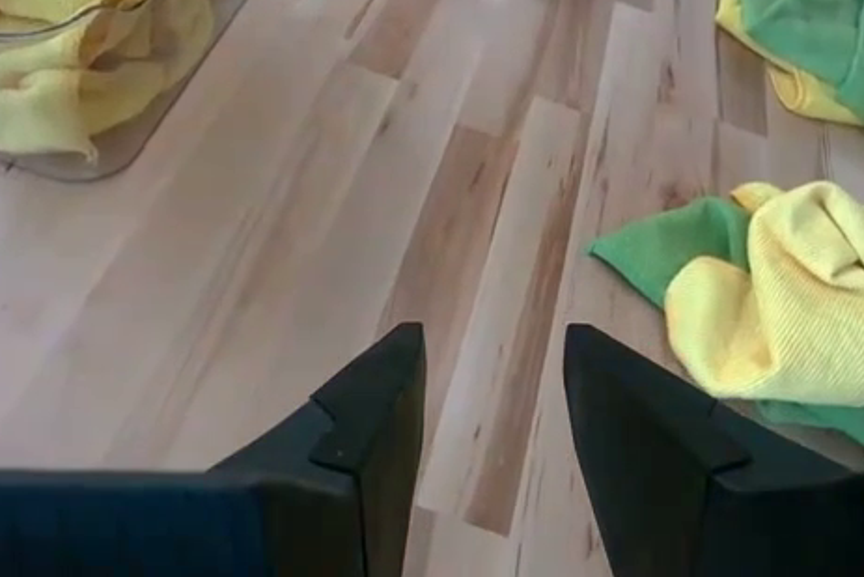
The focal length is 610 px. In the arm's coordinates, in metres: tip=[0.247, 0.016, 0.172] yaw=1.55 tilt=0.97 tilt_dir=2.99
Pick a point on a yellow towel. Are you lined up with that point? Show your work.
Yellow towel: at (818, 329)
Spot straight below the gripper: (394, 536)
Gap right in the picture: about 0.195 m
Gap up in the picture: about 0.086 m
Picture right, in the arm's axes = (cos(yaw), sin(yaw)) = (cos(1.55), sin(1.55)) = (0.021, 1.000)
Picture up, in the arm's axes = (-sin(yaw), cos(yaw)) = (-1.000, 0.021)
Move = gap right * picture right + gap up * picture up = 0.195 * (0.021, 1.000) + 0.086 * (-1.000, 0.021) = (-0.082, 0.197) m
Goal = tip + move = (0.247, 0.016) + (-0.082, 0.197) = (0.165, 0.213) m
Distance to move = sqrt((-0.082)^2 + 0.197^2) = 0.213 m
Lined up (within 0.02 m)? 0.213 >= 0.02, so no
